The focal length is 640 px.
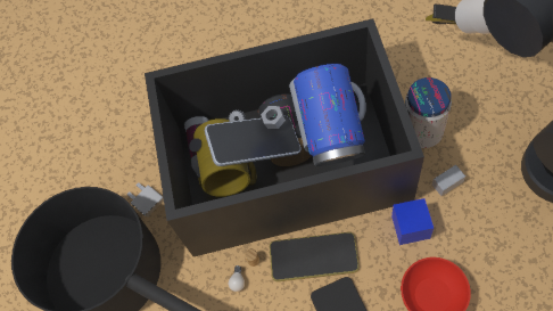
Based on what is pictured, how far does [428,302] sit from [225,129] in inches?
16.38

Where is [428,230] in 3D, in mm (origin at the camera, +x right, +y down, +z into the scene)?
(239, 118, 1000)

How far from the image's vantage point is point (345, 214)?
1.05 meters

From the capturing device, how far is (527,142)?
3.597 ft

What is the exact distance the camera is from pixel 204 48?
1.26 meters

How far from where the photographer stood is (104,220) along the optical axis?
43.77 inches

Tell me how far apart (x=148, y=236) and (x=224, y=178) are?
156 millimetres

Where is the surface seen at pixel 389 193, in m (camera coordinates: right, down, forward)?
(0.180, 0.060, 1.013)

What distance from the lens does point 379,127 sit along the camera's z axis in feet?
3.73

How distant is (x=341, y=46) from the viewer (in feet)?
3.49

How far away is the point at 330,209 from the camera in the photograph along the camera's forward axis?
3.335 ft

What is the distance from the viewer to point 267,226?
1.02 metres

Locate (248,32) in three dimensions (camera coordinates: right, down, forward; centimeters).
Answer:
(-5.4, -24.1, 126.4)

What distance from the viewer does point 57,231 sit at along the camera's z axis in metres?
1.08
